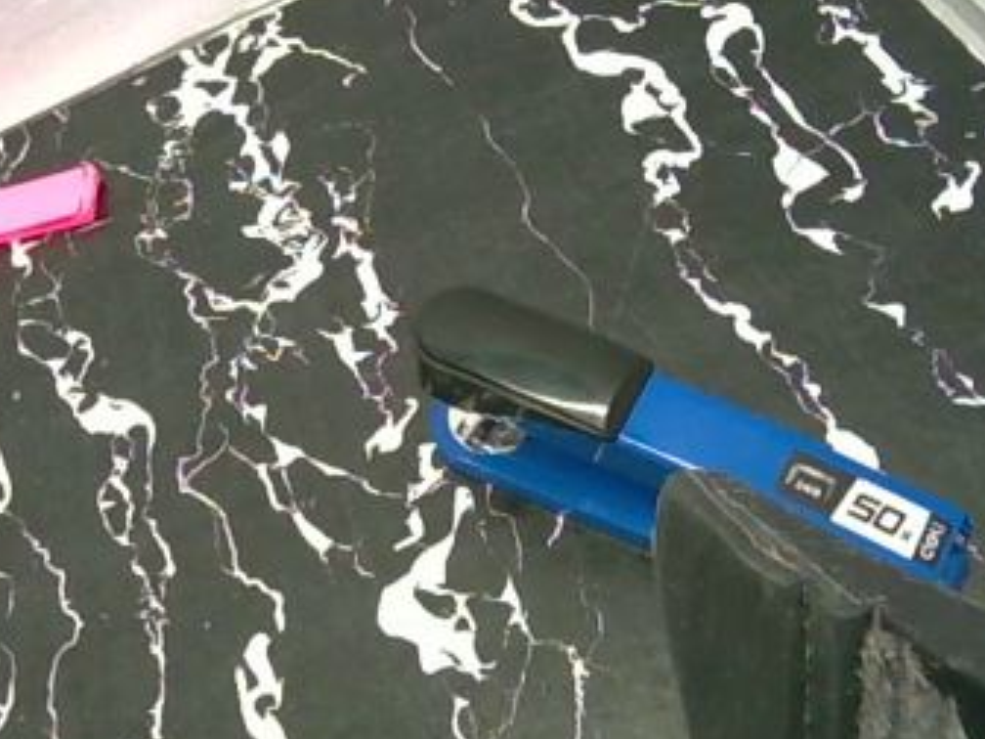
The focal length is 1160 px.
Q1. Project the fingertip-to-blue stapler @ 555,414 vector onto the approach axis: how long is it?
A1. about 0.092 meters

